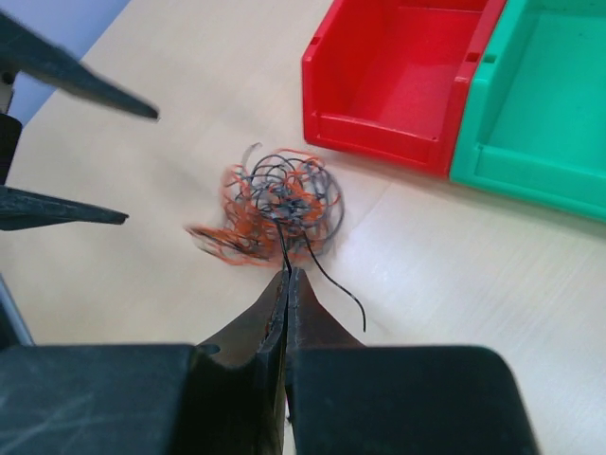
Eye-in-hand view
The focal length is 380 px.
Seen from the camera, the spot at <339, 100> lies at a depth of 12.5 inches.
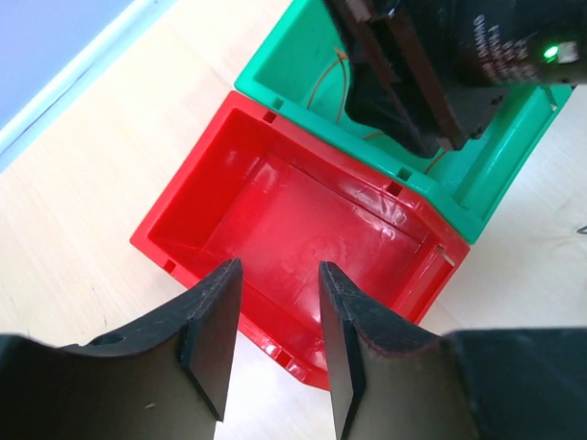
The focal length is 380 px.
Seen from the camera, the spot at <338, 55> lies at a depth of 12.3 inches.
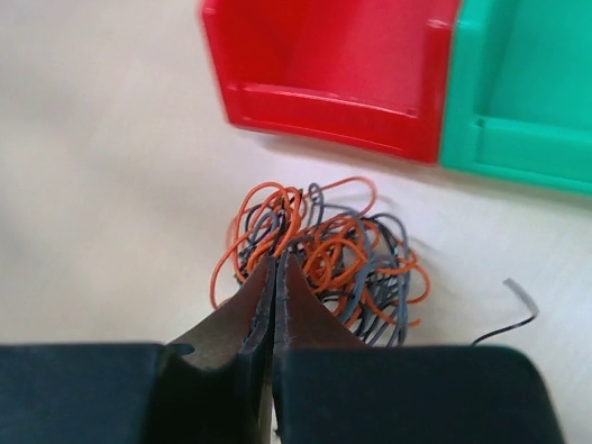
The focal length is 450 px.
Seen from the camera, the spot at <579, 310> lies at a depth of 7.8 inches.
